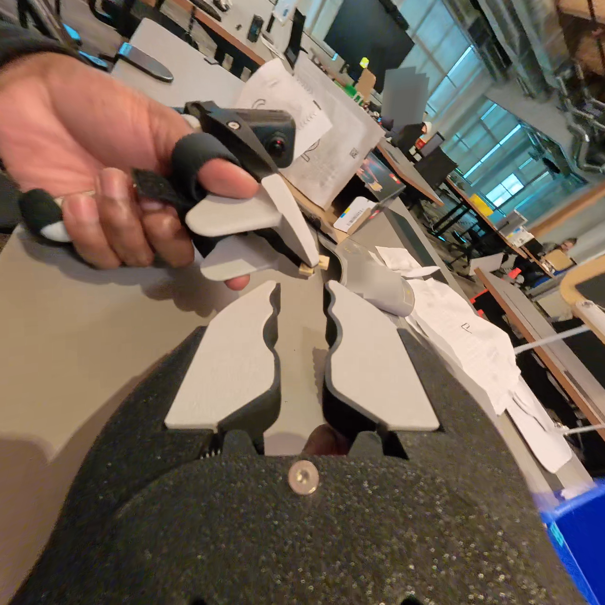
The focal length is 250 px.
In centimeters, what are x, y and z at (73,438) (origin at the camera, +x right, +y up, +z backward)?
(-11.2, -6.6, -12.4)

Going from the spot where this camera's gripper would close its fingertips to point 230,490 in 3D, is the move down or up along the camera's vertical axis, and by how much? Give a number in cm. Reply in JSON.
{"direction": "down", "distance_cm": 4.5}

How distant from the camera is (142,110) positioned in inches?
5.42

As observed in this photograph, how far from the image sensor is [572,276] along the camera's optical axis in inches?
18.41

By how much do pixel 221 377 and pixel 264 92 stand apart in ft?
1.47

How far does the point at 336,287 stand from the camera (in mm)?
119

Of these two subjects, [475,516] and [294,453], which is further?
[294,453]

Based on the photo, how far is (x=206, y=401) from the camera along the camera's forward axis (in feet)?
0.22

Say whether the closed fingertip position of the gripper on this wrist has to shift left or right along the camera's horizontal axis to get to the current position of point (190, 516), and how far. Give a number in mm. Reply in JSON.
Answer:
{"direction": "left", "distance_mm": 20}

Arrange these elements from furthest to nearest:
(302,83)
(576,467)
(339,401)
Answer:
(576,467) → (302,83) → (339,401)

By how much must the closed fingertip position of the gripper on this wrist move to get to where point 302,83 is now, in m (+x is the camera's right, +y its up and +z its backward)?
(0.000, 0.312, -0.228)

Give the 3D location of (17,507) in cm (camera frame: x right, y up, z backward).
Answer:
(-11.7, -8.4, -10.4)

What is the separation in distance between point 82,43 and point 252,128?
281.6 centimetres

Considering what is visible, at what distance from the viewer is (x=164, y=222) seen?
0.478 feet

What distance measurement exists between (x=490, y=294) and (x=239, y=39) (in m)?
2.08

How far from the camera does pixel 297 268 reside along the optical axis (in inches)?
6.18

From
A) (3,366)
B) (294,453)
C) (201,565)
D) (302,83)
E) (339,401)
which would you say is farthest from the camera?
(302,83)

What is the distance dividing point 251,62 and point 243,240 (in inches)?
75.61

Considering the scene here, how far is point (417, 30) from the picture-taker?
16.361 ft

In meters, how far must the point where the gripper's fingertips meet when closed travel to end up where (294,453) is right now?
0.12

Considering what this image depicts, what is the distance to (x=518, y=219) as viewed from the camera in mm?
3384

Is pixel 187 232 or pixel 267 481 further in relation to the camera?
pixel 187 232

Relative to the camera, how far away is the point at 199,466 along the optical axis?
2.01 inches

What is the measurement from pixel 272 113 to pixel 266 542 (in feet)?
0.88

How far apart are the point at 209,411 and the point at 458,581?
0.06 meters

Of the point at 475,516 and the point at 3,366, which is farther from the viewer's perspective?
the point at 3,366

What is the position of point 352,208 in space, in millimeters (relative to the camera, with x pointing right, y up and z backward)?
(78, 147, -395)
